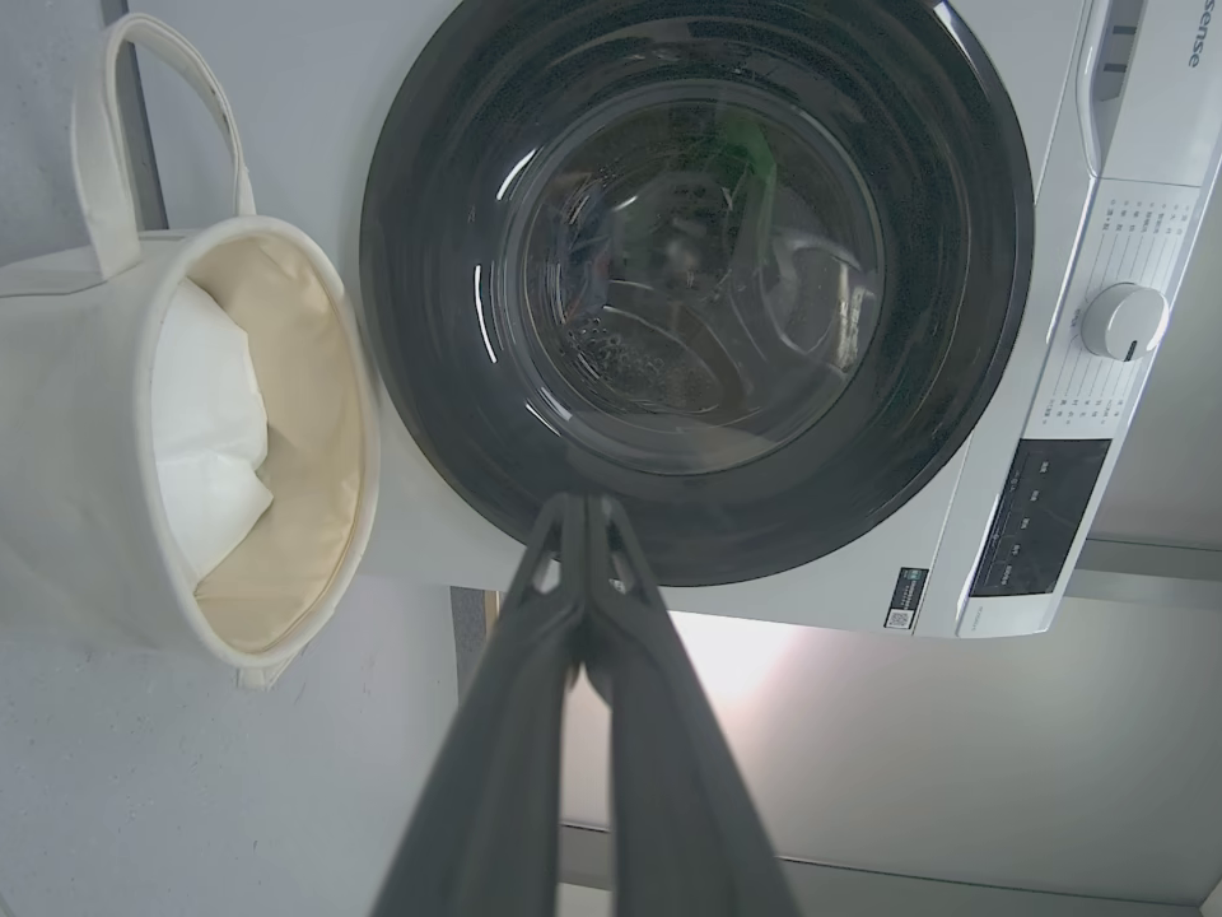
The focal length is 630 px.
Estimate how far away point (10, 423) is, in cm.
31.8
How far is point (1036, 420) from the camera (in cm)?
48.6
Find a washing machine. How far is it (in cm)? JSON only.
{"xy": [760, 243], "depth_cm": 48.7}
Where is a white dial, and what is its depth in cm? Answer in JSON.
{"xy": [1128, 313], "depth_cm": 43.7}
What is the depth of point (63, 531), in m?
0.335
